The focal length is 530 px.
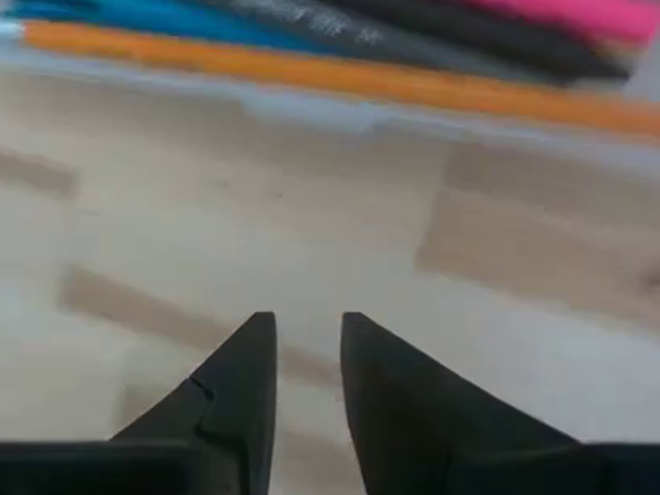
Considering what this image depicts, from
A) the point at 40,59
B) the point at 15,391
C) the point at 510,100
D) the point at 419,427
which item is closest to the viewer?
the point at 419,427

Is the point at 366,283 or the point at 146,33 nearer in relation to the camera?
the point at 146,33

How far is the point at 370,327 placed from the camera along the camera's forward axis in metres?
0.099

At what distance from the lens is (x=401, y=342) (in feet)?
0.303

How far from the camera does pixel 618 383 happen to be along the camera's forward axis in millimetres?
158

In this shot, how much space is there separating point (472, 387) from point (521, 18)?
8.0 cm

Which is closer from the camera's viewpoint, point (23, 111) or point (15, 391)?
point (23, 111)

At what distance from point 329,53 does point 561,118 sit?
4.9cm

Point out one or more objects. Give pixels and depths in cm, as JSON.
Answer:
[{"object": "black pen", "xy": [355, 10], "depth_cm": 11.4}, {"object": "orange pencil", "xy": [389, 77], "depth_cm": 11.1}, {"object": "blue pen", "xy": [126, 10], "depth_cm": 11.5}]

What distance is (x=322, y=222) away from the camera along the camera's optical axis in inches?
5.94

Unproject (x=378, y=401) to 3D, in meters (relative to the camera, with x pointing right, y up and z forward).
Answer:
(0.007, -0.024, 0.083)

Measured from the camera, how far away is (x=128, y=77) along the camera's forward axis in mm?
144

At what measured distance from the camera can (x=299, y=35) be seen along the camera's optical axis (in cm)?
11.5

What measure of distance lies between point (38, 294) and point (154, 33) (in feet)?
0.315

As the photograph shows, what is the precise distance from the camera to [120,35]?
0.114m

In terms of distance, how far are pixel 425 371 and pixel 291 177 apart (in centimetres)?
8.1

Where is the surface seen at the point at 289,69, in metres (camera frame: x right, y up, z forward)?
(-0.009, 0.037, 0.110)

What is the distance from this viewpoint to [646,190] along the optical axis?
0.145 metres
